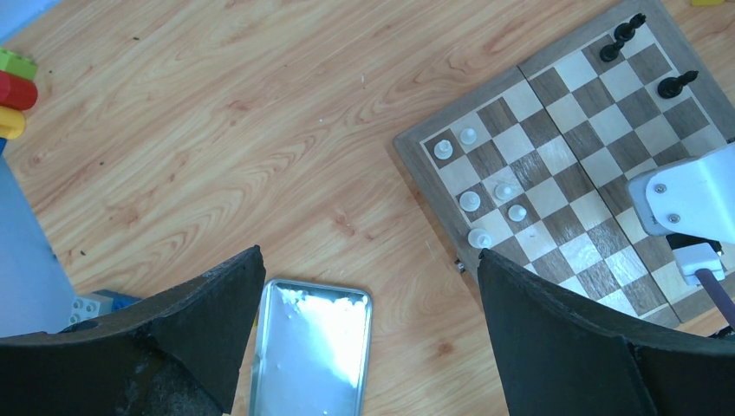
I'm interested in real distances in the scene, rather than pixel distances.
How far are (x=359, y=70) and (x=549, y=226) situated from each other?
0.840 ft

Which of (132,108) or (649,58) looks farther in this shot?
(132,108)

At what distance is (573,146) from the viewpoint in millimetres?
358

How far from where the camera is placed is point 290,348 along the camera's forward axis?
0.408 m

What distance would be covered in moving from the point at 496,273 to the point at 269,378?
363 millimetres

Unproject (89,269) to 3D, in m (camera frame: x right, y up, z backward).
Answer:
(-0.340, -0.069, -0.444)

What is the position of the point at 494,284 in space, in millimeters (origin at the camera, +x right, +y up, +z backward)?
(41, -25, -128)

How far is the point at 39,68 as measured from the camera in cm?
45.8

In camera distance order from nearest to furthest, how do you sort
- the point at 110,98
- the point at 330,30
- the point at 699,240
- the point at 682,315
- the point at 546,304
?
the point at 546,304, the point at 699,240, the point at 682,315, the point at 330,30, the point at 110,98

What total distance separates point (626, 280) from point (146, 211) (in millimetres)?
516

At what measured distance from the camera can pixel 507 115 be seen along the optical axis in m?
0.367

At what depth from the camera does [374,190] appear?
0.406 meters

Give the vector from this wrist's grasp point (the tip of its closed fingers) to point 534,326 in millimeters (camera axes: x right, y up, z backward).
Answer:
(43, -13, 52)

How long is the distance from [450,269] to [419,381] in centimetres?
12.4

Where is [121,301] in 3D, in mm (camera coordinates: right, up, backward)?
(-285, -101, -419)

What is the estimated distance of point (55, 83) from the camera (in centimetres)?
45.5

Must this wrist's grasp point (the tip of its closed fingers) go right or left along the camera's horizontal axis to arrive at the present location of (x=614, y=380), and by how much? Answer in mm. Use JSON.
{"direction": "right", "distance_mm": 44}

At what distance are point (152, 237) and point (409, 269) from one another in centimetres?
30.0

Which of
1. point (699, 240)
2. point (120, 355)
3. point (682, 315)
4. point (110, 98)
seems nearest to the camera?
point (120, 355)

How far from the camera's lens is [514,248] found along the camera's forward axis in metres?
0.363

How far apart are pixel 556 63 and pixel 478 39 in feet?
0.275

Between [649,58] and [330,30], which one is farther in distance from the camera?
[330,30]

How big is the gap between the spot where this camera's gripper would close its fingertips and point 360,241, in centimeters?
25.7

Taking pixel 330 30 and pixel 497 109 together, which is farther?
pixel 330 30

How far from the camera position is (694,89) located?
0.348 meters

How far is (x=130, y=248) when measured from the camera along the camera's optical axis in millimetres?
438

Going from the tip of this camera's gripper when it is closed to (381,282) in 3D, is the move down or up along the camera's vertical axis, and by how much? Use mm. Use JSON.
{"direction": "down", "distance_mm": 58}
